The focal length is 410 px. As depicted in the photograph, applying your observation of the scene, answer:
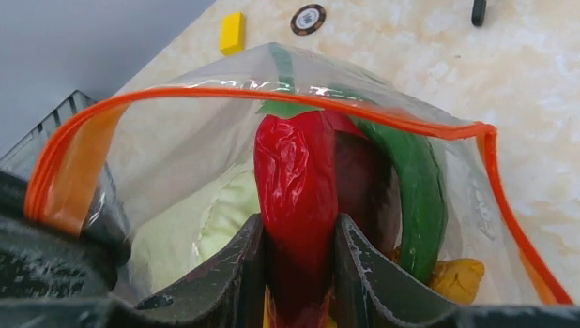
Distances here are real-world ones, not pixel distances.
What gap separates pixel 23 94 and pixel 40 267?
56.3cm

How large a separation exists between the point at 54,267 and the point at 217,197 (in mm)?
177

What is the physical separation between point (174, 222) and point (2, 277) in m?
0.311

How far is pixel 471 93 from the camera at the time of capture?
310 millimetres

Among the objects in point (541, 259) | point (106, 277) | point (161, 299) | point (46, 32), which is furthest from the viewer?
point (46, 32)

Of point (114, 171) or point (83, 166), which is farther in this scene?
point (114, 171)

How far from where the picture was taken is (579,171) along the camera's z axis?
0.828 ft

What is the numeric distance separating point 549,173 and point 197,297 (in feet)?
0.874

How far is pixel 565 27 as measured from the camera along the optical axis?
29.6 centimetres

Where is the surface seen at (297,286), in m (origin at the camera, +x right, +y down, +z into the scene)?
(0.002, 0.038, 0.127)

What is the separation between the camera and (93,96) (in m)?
0.597

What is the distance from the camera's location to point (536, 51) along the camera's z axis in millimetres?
299

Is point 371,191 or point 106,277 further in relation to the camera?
point 371,191

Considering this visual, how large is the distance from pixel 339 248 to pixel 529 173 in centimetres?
20.9

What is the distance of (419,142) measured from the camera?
16.9cm

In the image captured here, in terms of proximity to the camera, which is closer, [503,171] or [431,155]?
[431,155]

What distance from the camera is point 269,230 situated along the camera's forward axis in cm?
12.5

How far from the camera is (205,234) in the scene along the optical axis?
257 mm

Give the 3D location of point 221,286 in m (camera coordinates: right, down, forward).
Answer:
(-0.014, 0.025, 0.082)

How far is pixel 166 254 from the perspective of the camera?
38.3cm

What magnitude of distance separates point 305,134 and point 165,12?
517mm

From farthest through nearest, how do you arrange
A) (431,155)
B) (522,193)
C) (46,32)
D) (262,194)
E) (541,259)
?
(46,32), (522,193), (541,259), (431,155), (262,194)

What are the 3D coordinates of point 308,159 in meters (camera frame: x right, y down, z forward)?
(0.006, -0.001, 0.119)
